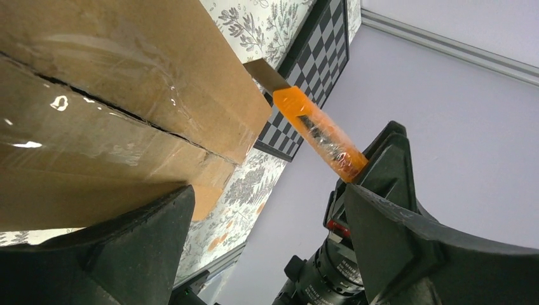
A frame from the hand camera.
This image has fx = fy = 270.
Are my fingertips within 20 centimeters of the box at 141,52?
Yes.
